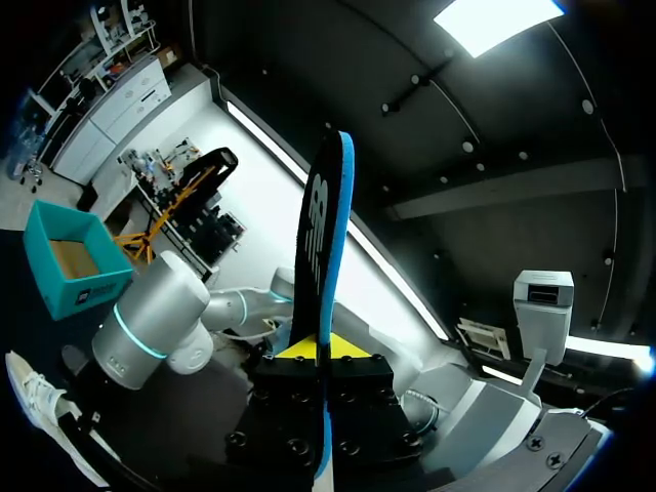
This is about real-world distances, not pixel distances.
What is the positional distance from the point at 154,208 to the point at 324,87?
2.729 m

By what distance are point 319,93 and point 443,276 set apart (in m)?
3.724

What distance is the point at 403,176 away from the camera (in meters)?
2.689

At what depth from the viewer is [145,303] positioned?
174 millimetres

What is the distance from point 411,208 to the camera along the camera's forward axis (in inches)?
104.80

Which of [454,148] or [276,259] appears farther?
[276,259]

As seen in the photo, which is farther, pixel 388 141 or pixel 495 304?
pixel 495 304

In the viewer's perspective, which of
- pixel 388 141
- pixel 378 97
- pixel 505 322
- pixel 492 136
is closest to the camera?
pixel 492 136

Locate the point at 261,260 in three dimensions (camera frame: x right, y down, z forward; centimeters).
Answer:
(-90.7, 13.4, 295.8)

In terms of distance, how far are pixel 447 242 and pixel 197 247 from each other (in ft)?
11.609

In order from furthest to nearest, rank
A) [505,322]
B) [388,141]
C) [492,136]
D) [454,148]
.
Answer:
1. [505,322]
2. [388,141]
3. [454,148]
4. [492,136]

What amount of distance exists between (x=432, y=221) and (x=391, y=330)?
205.9cm

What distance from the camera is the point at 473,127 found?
142.6 centimetres

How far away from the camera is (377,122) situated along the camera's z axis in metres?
2.269

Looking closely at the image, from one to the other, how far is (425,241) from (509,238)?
157.2cm

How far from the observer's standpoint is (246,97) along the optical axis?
2527 mm

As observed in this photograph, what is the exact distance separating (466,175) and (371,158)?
1492 mm

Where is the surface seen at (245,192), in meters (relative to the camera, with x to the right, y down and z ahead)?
(-1.181, -0.863, 2.930)

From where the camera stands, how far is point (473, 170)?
1630 millimetres

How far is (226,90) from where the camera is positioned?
2464 millimetres

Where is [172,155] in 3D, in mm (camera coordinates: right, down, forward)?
(-2408, -1506, 2521)

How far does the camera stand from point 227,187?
111.39 inches

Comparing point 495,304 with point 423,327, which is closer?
point 495,304
